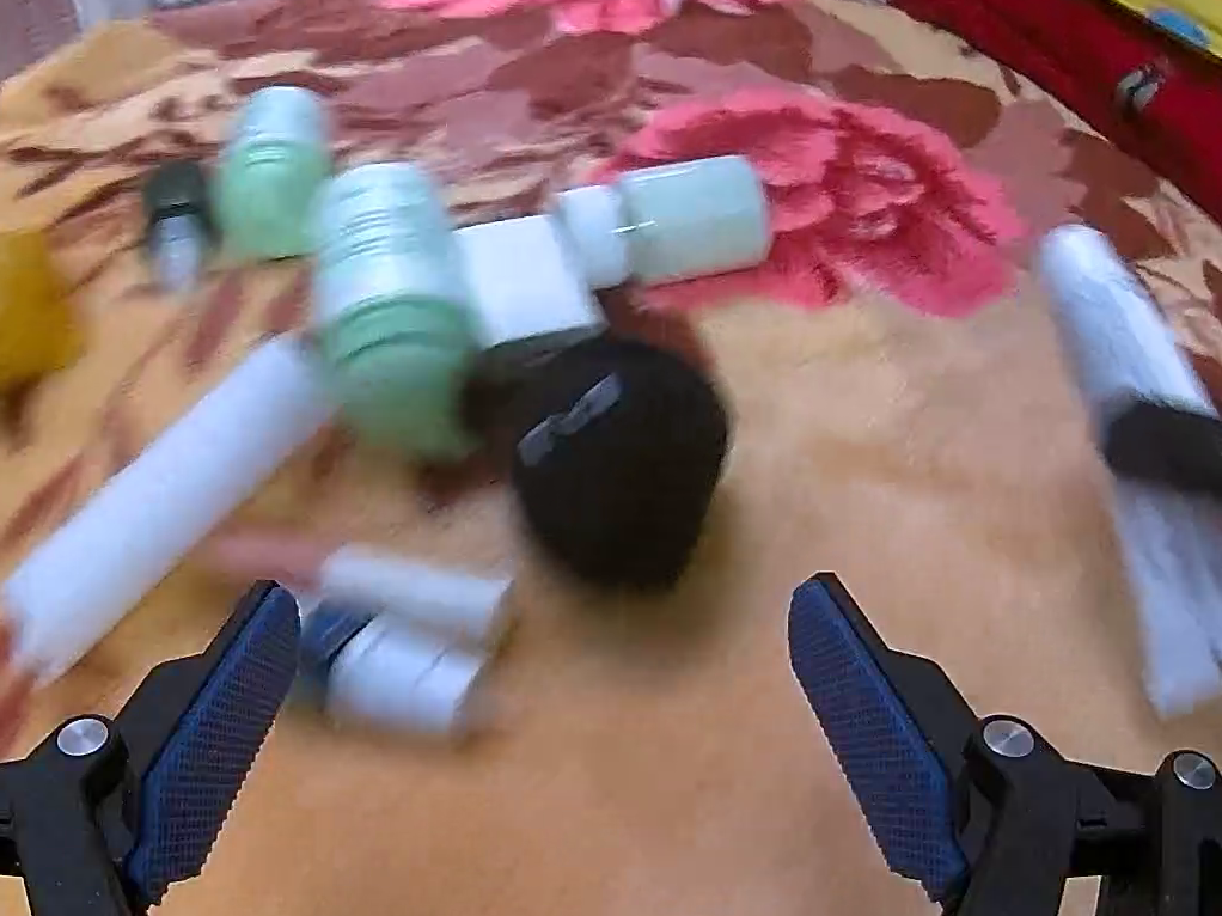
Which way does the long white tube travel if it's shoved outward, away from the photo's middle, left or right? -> left
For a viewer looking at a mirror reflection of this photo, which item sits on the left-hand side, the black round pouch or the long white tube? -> the black round pouch
